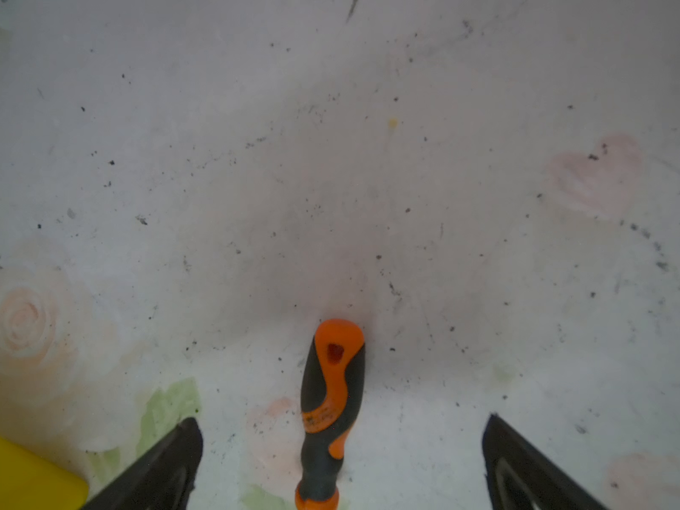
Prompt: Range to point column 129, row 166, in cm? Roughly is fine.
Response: 14

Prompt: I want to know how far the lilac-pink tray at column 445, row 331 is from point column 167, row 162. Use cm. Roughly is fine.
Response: not in view

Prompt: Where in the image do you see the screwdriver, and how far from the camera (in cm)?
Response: column 332, row 411, 11 centimeters

